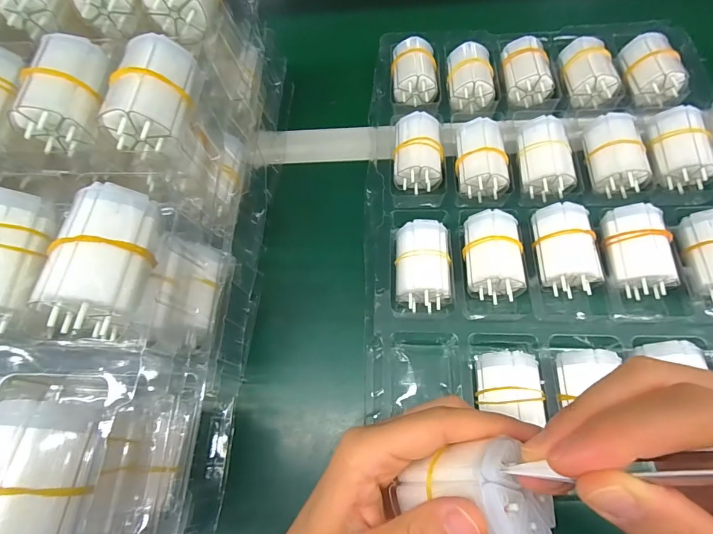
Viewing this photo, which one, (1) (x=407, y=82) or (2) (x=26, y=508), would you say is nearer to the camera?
(2) (x=26, y=508)

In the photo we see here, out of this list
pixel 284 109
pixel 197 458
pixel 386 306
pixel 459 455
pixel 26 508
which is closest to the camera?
pixel 26 508

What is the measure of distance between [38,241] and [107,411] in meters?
0.09

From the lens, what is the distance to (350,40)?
43.5 cm

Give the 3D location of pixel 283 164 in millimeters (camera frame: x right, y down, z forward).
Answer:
(-67, -95, 362)

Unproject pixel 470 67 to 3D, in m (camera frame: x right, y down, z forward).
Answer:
(0.104, -0.181, 0.355)

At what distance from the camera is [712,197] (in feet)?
1.00

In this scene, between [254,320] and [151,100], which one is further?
[254,320]

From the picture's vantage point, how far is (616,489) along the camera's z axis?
0.372 feet

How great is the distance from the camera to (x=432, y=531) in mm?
144

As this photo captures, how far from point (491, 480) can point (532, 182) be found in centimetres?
23.7

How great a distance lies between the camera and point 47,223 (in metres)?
0.19

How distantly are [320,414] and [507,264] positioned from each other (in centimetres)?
16.7

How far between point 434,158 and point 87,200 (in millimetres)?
238

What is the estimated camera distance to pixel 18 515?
12.7 cm

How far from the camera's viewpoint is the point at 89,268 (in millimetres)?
164

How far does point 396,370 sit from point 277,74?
0.900ft

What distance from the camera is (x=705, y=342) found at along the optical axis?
0.818 ft

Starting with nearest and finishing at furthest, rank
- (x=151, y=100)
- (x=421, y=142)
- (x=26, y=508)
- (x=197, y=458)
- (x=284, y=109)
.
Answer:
(x=26, y=508), (x=151, y=100), (x=197, y=458), (x=421, y=142), (x=284, y=109)

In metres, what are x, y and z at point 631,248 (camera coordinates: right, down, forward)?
(0.191, -0.013, 0.272)

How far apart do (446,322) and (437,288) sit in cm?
3.3

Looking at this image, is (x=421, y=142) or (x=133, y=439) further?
(x=421, y=142)

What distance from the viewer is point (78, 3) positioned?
0.25m
